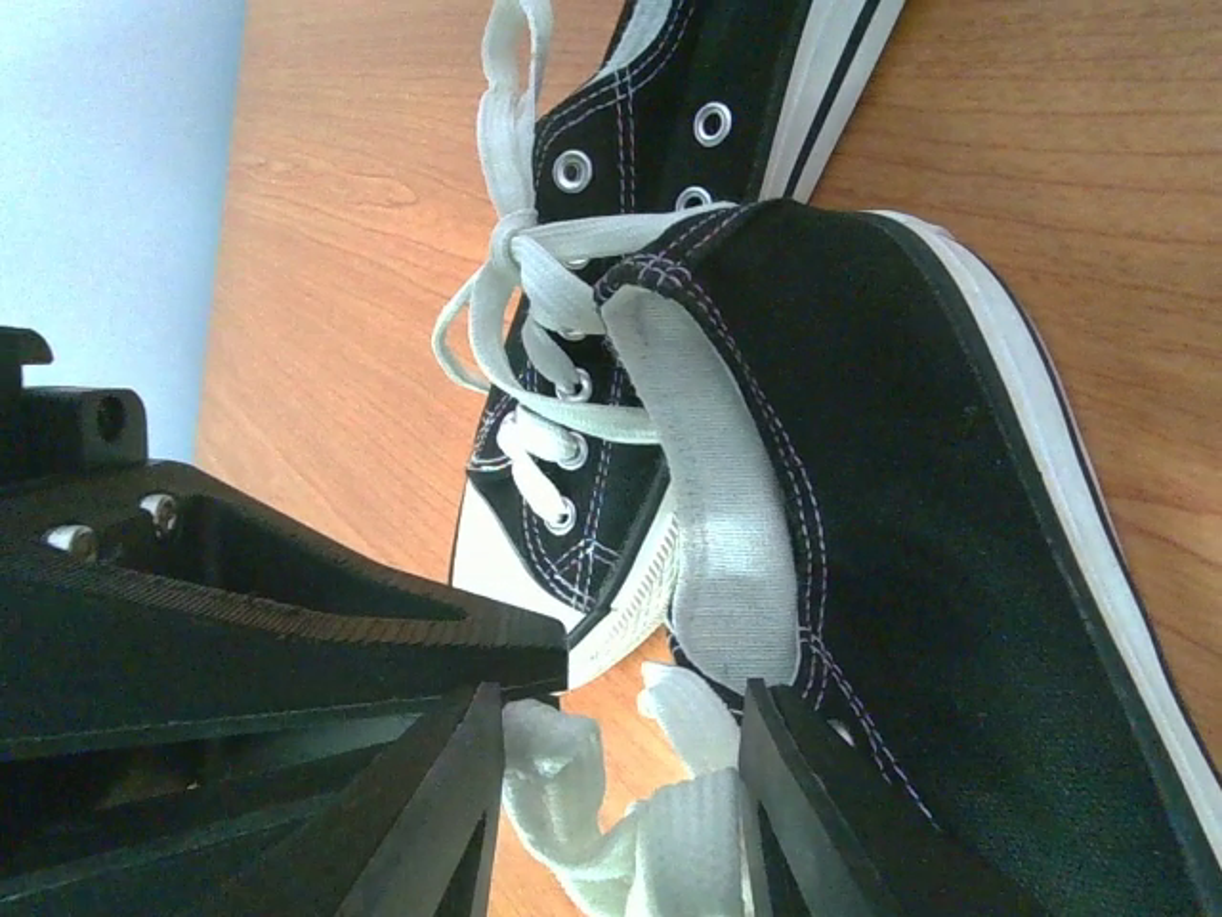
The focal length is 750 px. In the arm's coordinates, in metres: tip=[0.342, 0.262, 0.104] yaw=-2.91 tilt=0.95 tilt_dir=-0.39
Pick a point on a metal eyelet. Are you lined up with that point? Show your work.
Metal eyelet: pixel (711, 125)
Where the gripper would land if it went straight down: (877, 655)
Error right in the picture ≈ -0.032 m
Error up in the picture ≈ 0.107 m
Picture right, in the arm's axes = (cos(yaw), sin(yaw)) = (cos(-2.91), sin(-2.91)) = (-0.973, -0.230)
Picture up, in the arm's axes = (-sin(yaw), cos(yaw)) = (0.230, -0.973)
Move = error right × picture right + error up × picture up = -0.032 × (-0.973, -0.230) + 0.107 × (0.230, -0.973) = (0.056, -0.097) m
New position = tip + move = (0.342, 0.262) + (0.056, -0.097) = (0.398, 0.165) m
Length of the move = √(0.056² + (-0.097)²) = 0.112 m
Lined up (within 0.02 m)? 0.112 ≥ 0.02, so no
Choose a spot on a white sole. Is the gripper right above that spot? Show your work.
White sole: pixel (1037, 396)
Where the gripper would land if it went straight down: (877, 655)
Error right in the picture ≈ 0.024 m
Error up in the picture ≈ 0.046 m
Picture right, in the arm's axes = (cos(yaw), sin(yaw)) = (cos(-2.91), sin(-2.91)) = (-0.973, -0.230)
Picture up, in the arm's axes = (-sin(yaw), cos(yaw)) = (0.230, -0.973)
Move = error right × picture right + error up × picture up = 0.024 × (-0.973, -0.230) + 0.046 × (0.230, -0.973) = (-0.013, -0.050) m
New position = tip + move = (0.342, 0.262) + (-0.013, -0.050) = (0.329, 0.212) m
Length of the move = √((-0.013)² + (-0.050)²) = 0.052 m
Lined up (within 0.02 m)? 0.052 ≥ 0.02, so no
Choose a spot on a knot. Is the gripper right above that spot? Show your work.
Knot: pixel (510, 224)
Where the gripper would land if it went straight down: (877, 655)
Error right in the picture ≈ -0.068 m
Error up in the picture ≈ 0.089 m
Picture right, in the arm's axes = (cos(yaw), sin(yaw)) = (cos(-2.91), sin(-2.91)) = (-0.973, -0.230)
Picture up, in the arm's axes = (-sin(yaw), cos(yaw)) = (0.230, -0.973)
Move = error right × picture right + error up × picture up = -0.068 × (-0.973, -0.230) + 0.089 × (0.230, -0.973) = (0.087, -0.071) m
New position = tip + move = (0.342, 0.262) + (0.087, -0.071) = (0.429, 0.191) m
Length of the move = √(0.087² + (-0.071)²) = 0.112 m
Lined up (within 0.02 m)? 0.112 ≥ 0.02, so no
